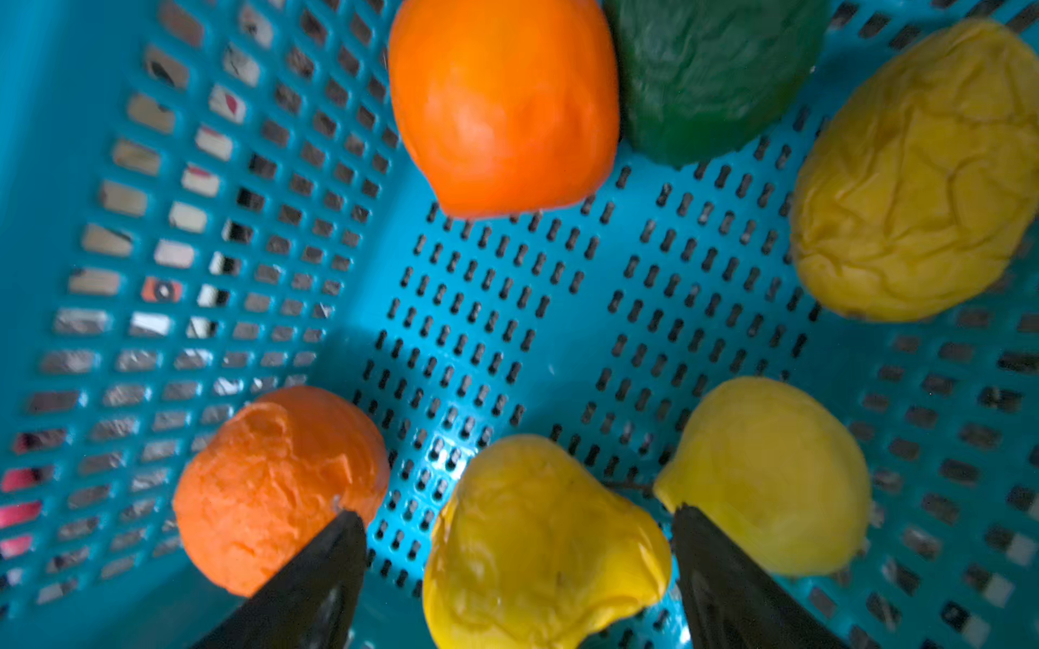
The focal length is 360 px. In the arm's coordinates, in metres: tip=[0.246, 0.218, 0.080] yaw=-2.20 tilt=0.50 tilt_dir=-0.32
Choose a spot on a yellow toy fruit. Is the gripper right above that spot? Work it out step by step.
Yellow toy fruit: pixel (540, 540)
Where the gripper would land: (539, 443)
Gap right in the picture ≈ 0.006 m
Gap up in the picture ≈ -0.007 m
Picture right, in the arm's axes = (cos(yaw), sin(yaw)) = (cos(-2.20), sin(-2.20)) = (-0.589, -0.808)
Picture up, in the arm's axes = (-sin(yaw), cos(yaw)) = (0.808, -0.589)
Move = gap right × picture right + gap up × picture up = 0.006 × (-0.589, -0.808) + (-0.007) × (0.808, -0.589) = (-0.009, -0.001) m
Goal = tip + move = (0.246, 0.218) + (-0.009, -0.001) = (0.237, 0.217) m
Distance to move = √((-0.009)² + (-0.001)²) = 0.009 m
Lined up (within 0.02 m)? 0.009 < 0.02, so yes
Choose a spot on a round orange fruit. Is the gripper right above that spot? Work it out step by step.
Round orange fruit: pixel (501, 101)
Where the gripper would land: (539, 443)
Gap right in the picture ≈ -0.003 m
Gap up in the picture ≈ 0.104 m
Picture right, in the arm's axes = (cos(yaw), sin(yaw)) = (cos(-2.20), sin(-2.20)) = (-0.589, -0.808)
Picture up, in the arm's axes = (-sin(yaw), cos(yaw)) = (0.808, -0.589)
Move = gap right × picture right + gap up × picture up = -0.003 × (-0.589, -0.808) + 0.104 × (0.808, -0.589) = (0.086, -0.059) m
Goal = tip + move = (0.246, 0.218) + (0.086, -0.059) = (0.332, 0.159) m
Distance to move = √(0.086² + (-0.059)²) = 0.104 m
Lined up (within 0.02 m)? 0.104 ≥ 0.02, so no
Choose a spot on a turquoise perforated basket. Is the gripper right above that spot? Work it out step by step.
Turquoise perforated basket: pixel (360, 292)
Where the gripper would land: (539, 443)
Gap right in the picture ≈ -0.082 m
Gap up in the picture ≈ 0.063 m
Picture right, in the arm's axes = (cos(yaw), sin(yaw)) = (cos(-2.20), sin(-2.20)) = (-0.589, -0.808)
Picture up, in the arm's axes = (-sin(yaw), cos(yaw)) = (0.808, -0.589)
Move = gap right × picture right + gap up × picture up = -0.082 × (-0.589, -0.808) + 0.063 × (0.808, -0.589) = (0.099, 0.029) m
Goal = tip + move = (0.246, 0.218) + (0.099, 0.029) = (0.345, 0.247) m
Distance to move = √(0.099² + 0.029²) = 0.103 m
Lined up (within 0.02 m)? 0.103 ≥ 0.02, so no
